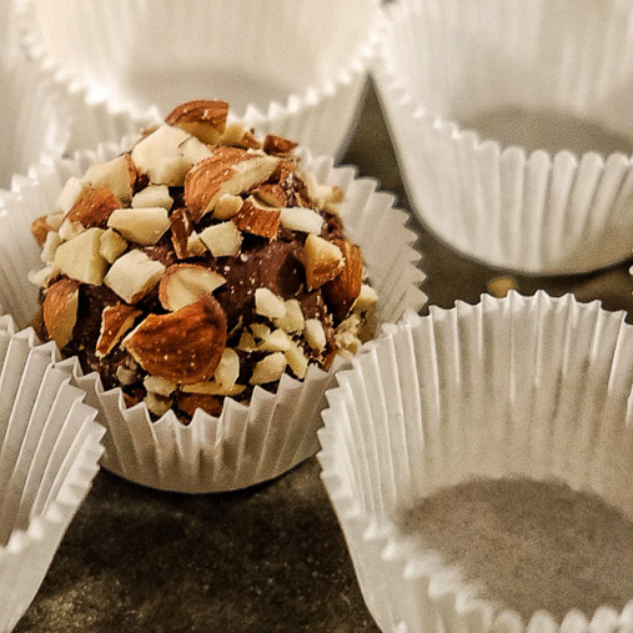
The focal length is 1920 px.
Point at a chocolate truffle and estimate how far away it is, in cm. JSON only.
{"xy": [201, 267], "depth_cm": 17.7}
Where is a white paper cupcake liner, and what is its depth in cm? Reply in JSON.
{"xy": [239, 426], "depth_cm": 17.8}
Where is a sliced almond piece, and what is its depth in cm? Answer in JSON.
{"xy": [181, 342], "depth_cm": 17.4}
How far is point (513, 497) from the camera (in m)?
0.190
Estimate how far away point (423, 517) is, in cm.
18.6
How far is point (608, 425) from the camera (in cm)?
19.0
